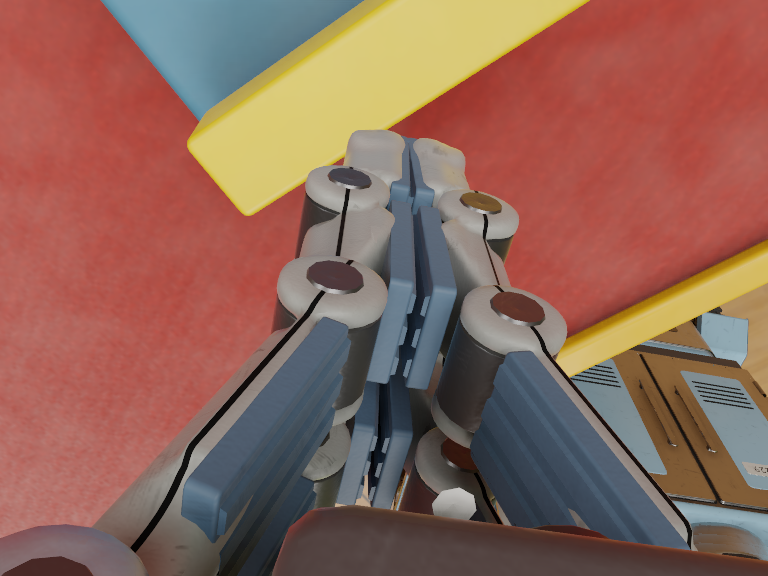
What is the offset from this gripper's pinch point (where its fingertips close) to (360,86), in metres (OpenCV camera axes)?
(-0.009, -0.071, 0.114)

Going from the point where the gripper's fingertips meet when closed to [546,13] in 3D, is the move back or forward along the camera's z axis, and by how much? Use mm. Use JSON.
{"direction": "forward", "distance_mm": 101}

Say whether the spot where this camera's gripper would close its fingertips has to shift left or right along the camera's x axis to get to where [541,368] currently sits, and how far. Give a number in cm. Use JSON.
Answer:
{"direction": "right", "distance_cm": 1.9}

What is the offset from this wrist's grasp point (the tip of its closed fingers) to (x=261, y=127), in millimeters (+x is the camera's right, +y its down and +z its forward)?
(-48, -58, 122)

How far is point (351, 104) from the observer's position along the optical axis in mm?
268

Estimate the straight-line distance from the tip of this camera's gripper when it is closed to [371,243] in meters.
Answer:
0.042

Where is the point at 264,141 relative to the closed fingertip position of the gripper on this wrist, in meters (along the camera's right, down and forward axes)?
(-0.047, -0.053, 0.125)

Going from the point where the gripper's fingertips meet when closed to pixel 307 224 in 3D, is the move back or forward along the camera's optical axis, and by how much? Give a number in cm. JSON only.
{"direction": "back", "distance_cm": 2.6}

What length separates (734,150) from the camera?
416 mm

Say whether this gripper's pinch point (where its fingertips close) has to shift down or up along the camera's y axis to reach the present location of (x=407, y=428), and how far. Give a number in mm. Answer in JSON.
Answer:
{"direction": "down", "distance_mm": 27}

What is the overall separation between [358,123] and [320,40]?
35 mm

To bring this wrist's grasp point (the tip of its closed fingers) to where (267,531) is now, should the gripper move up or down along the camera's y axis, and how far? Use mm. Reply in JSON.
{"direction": "down", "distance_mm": 36}

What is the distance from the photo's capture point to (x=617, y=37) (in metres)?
0.381

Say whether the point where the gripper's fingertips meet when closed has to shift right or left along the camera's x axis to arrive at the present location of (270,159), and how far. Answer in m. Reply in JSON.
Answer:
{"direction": "left", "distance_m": 0.045}

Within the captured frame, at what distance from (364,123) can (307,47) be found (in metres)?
0.038

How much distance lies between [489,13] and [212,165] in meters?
0.120

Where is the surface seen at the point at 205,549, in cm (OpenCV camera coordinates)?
(-1.6, 2.4, 6.4)

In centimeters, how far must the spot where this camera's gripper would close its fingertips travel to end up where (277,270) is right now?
31.4

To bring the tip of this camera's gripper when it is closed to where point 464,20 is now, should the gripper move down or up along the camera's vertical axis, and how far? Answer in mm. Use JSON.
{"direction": "up", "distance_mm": 91}

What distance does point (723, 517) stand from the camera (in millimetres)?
844
